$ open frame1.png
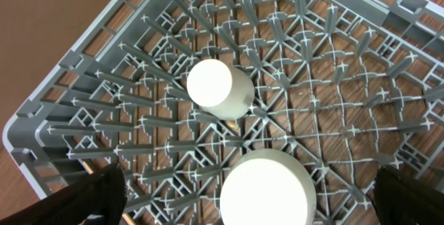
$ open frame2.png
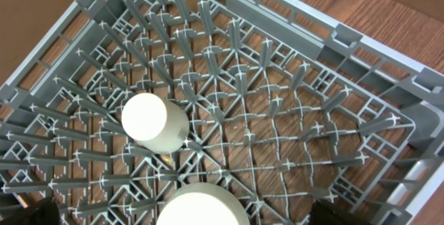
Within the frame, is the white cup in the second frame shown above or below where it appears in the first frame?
Below.
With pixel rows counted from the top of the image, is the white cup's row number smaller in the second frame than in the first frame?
No.
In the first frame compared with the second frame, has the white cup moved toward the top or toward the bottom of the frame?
Toward the top.
